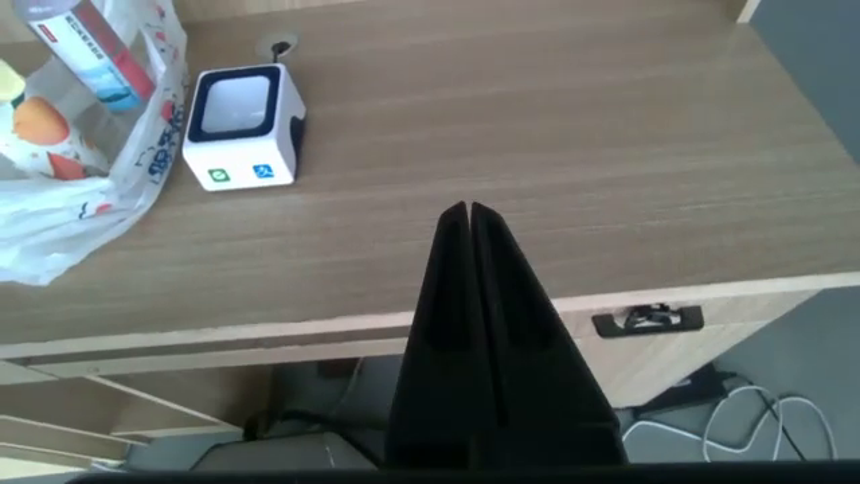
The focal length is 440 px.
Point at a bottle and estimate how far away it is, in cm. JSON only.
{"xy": [67, 22], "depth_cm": 39.1}
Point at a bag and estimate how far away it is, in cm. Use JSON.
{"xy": [63, 217], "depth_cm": 38.4}
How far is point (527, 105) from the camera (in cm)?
51.1
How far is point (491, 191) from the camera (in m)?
0.44
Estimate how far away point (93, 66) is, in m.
0.43
